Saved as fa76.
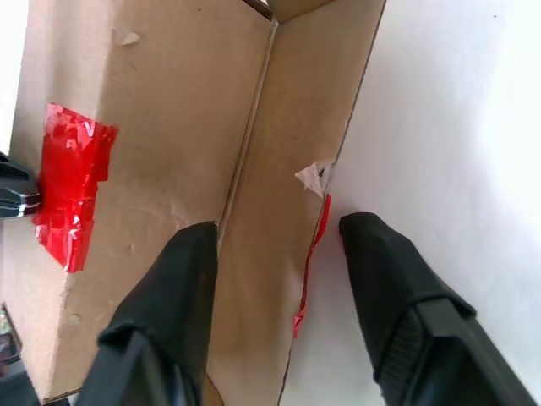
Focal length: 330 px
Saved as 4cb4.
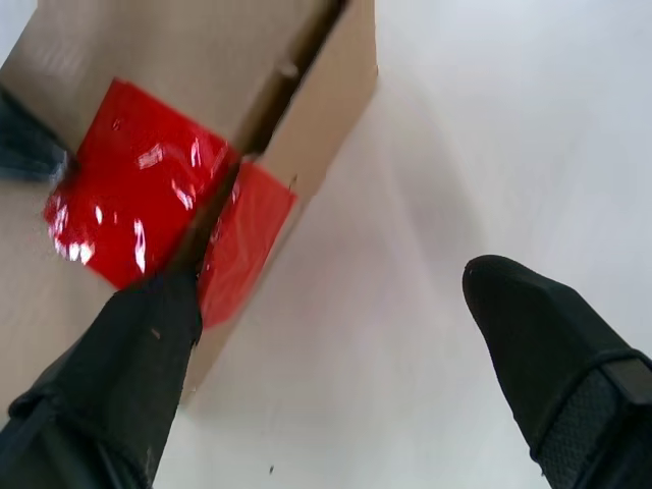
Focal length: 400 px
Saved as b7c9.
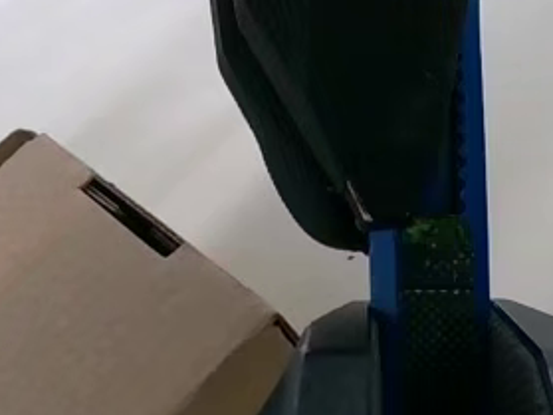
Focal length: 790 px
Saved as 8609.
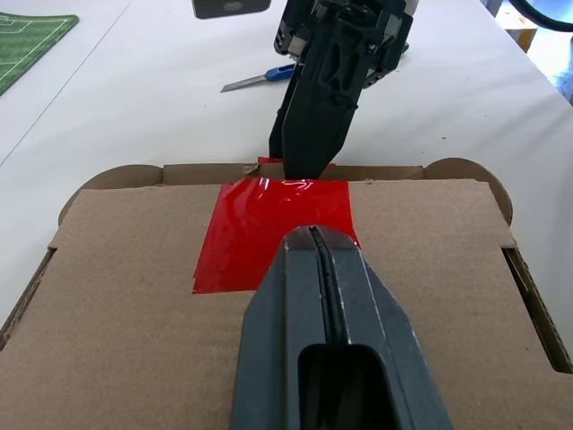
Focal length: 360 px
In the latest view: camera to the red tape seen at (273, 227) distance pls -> It's 11.4 cm away.
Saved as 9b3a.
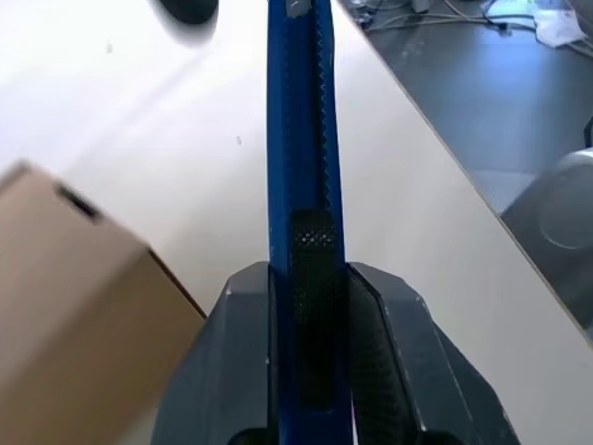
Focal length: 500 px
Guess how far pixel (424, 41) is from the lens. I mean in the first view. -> I'd estimate 9.5 cm.
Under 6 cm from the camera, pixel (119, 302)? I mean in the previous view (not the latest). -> Nope
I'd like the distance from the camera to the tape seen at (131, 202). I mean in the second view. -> I'd estimate 9.3 cm.
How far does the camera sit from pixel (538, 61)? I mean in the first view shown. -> The depth is 8.0 cm.
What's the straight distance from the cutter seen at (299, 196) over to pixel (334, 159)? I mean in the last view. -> The distance is about 1.2 cm.
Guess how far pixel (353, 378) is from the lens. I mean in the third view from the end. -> Maybe 7.3 cm.
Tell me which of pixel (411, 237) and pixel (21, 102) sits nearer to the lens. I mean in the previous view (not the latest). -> That's pixel (411, 237).
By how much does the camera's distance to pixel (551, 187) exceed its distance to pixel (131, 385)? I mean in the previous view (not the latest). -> Estimated 13.8 cm.
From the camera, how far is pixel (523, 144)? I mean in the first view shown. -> The depth is 8.0 cm.
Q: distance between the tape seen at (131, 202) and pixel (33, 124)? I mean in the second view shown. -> They're about 3.1 cm apart.
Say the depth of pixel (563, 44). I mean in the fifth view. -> About 118.5 cm from the camera.
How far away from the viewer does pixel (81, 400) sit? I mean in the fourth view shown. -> 8.0 cm.
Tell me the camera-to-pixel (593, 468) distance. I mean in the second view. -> About 6.1 cm.
